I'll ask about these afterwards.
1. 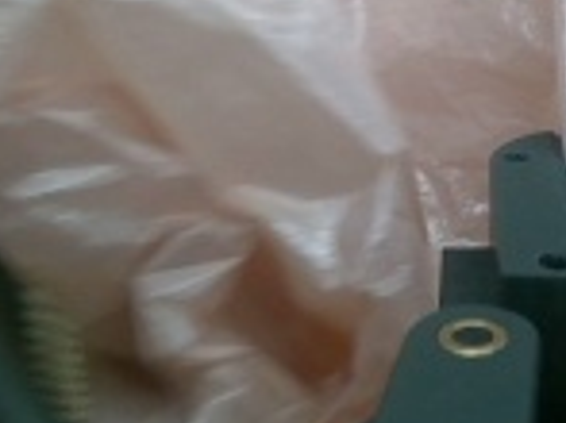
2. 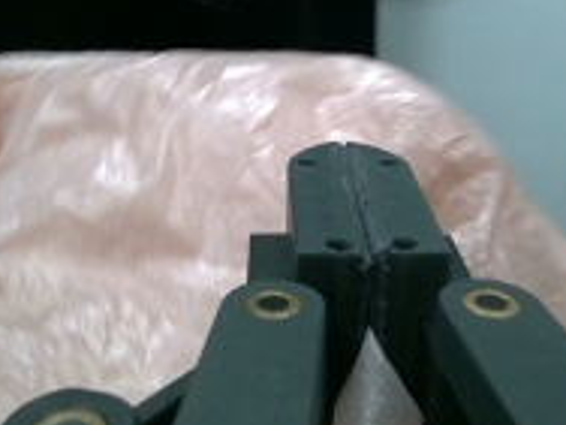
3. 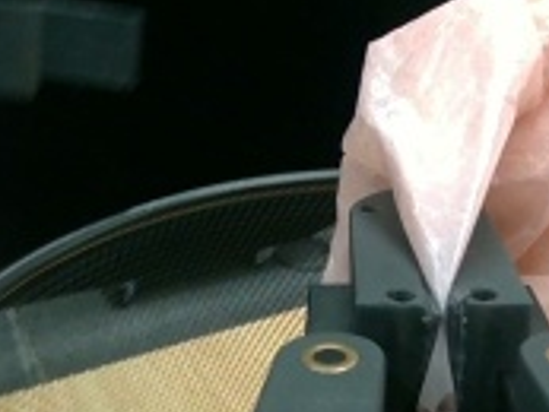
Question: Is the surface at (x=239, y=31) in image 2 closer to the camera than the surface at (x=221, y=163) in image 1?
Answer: No.

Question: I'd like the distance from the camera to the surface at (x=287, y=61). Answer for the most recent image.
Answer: 153.9 centimetres.

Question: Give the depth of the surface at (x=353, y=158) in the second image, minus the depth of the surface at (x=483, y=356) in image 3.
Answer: 4.1 centimetres.

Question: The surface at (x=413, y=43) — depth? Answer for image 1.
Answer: 13.1 centimetres.

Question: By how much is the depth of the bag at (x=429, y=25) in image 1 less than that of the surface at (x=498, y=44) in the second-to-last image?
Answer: 146.4 centimetres.

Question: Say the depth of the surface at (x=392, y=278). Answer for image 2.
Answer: 8.2 centimetres.

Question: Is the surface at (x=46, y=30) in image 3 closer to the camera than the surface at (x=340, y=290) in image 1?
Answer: No.

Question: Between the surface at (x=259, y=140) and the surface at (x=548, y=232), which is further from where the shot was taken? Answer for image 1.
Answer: The surface at (x=259, y=140).

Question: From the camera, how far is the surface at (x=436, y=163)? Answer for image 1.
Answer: 12.7 centimetres.

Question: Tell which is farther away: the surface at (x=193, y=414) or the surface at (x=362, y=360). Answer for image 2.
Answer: The surface at (x=362, y=360).

